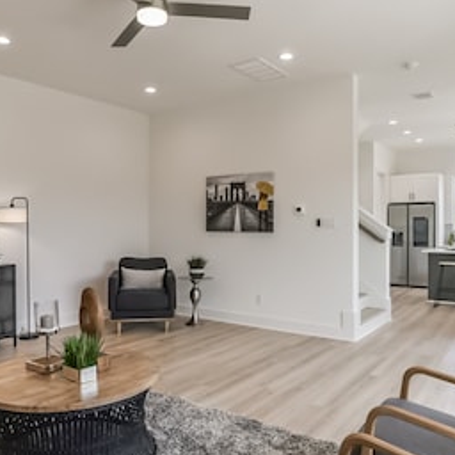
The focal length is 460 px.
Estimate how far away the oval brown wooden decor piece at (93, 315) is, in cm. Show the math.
Opposite edges: (92, 286), (92, 336)
True size ≈ 30.2 cm
Size in the image = 336 − 286 = 50 px
Depth = focal length × true size / size in the image = 460 × 30.2 / 50 = 277.8 cm
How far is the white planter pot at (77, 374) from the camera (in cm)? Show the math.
Opposite edges: (62, 375), (98, 374)
True size ≈ 19.0 cm
Size in the image = √((98 − 62)² + (375 − 374)²) = 36 px
Depth = focal length × true size / size in the image = 460 × 19.0 / 36 = 242.8 cm
